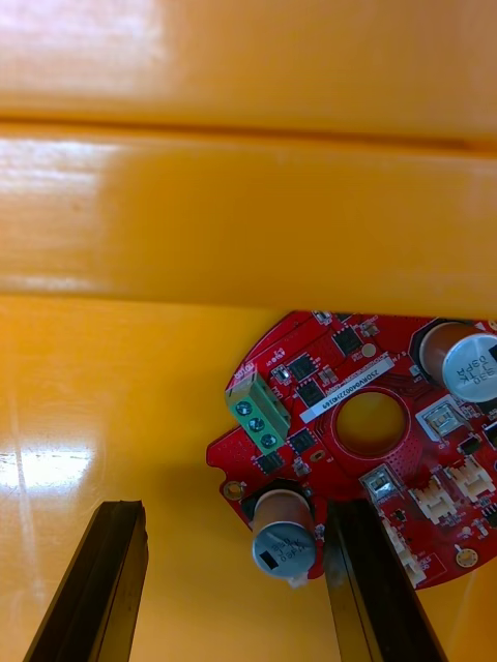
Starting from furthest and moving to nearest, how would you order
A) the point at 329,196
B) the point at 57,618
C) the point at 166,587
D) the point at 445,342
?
the point at 166,587 → the point at 445,342 → the point at 57,618 → the point at 329,196

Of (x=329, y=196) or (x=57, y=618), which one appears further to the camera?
(x=57, y=618)

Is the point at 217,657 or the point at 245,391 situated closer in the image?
the point at 245,391

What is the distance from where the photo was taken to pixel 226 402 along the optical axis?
0.337 feet

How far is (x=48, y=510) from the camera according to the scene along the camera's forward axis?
0.408 feet

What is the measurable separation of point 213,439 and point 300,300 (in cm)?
8.8

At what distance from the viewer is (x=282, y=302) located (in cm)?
3.8

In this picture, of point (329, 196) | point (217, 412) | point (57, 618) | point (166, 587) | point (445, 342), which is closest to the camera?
point (329, 196)

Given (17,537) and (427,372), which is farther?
(17,537)

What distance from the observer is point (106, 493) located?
123 mm

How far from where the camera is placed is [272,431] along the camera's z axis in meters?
0.096

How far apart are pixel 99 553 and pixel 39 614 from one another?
0.085 meters

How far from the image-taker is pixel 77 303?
0.105 metres

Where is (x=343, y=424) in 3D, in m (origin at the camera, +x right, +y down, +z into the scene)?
(0.029, 0.029, 0.112)

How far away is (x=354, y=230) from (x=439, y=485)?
9.8 centimetres

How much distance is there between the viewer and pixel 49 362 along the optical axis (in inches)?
4.31

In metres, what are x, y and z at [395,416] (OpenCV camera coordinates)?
(0.043, 0.026, 0.111)

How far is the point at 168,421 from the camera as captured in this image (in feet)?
0.379

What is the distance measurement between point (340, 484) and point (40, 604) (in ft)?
0.364

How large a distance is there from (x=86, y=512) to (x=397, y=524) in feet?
0.303

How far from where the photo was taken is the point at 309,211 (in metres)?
0.036

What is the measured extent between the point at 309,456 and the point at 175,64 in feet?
0.334

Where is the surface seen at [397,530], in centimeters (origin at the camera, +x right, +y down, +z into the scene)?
(4.4, 5.9, 11.3)
